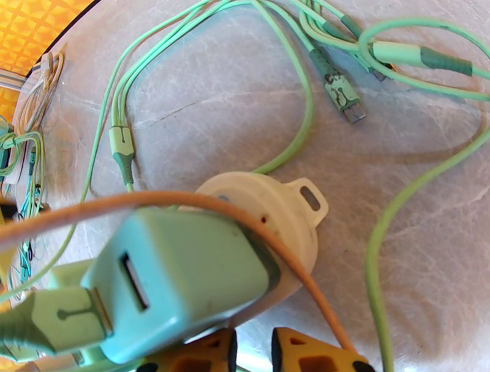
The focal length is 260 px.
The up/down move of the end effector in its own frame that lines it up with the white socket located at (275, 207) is 0.045 m up.
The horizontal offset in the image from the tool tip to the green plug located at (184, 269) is 0.016 m left.
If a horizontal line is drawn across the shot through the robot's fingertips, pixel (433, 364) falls below it.
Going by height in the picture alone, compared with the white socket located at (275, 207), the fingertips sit lower.
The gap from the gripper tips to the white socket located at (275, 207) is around 0.047 m.
